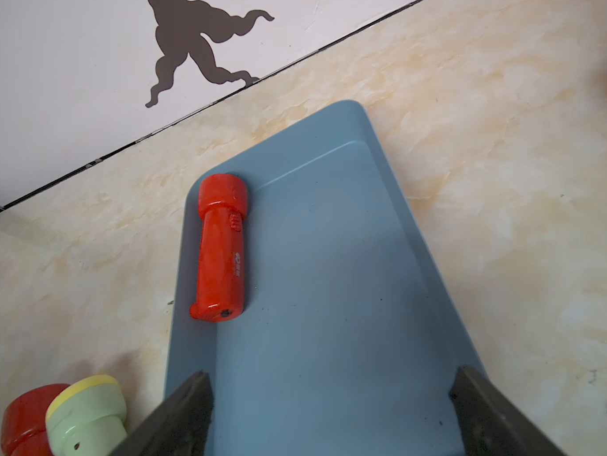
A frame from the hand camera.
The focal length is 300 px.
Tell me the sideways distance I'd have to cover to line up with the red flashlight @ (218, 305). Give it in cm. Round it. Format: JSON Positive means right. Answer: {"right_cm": -9}
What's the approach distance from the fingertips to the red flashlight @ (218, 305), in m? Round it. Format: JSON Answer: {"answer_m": 0.11}
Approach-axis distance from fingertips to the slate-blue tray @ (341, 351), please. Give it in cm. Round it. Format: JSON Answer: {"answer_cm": 8}
